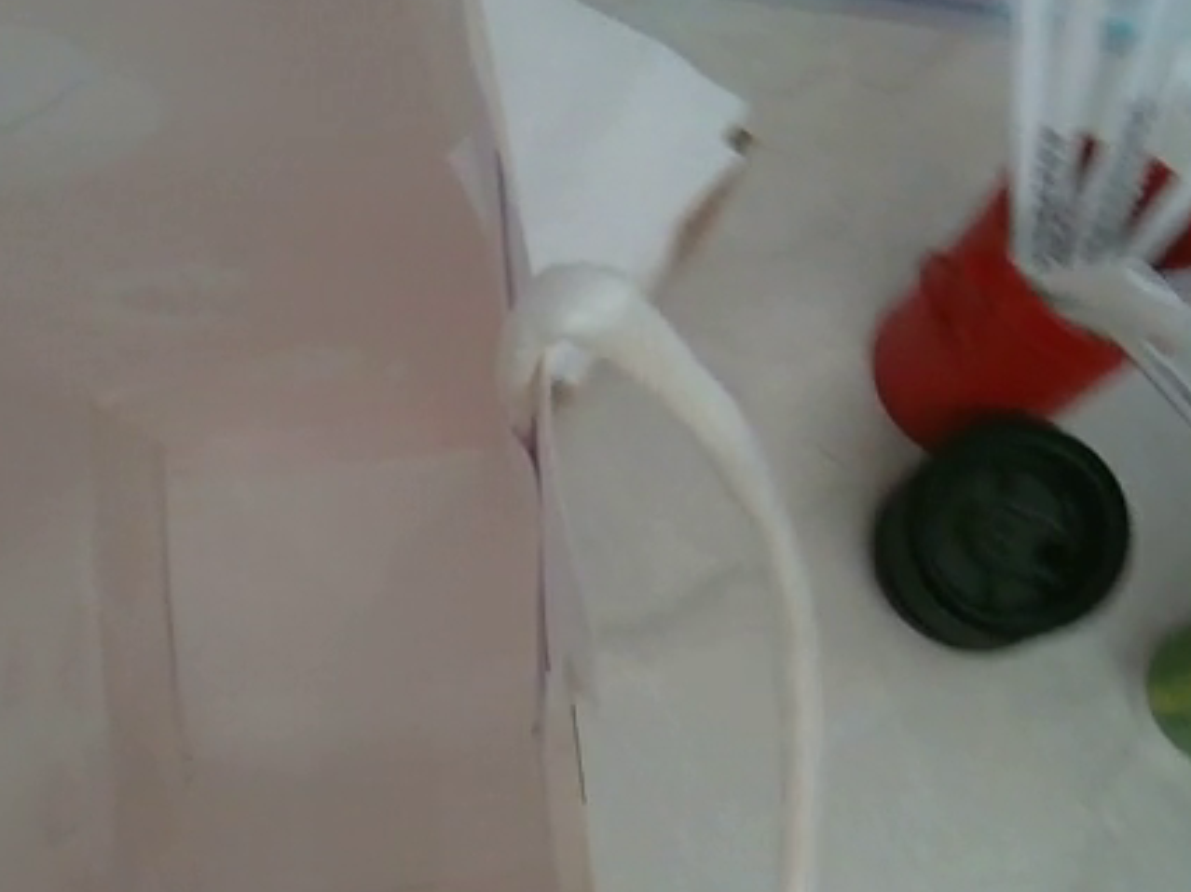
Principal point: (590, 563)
Question: Camera-frame coordinates of the black lid (x right, y up, z backward), in millimeters?
Answer: [169, 10, -450]

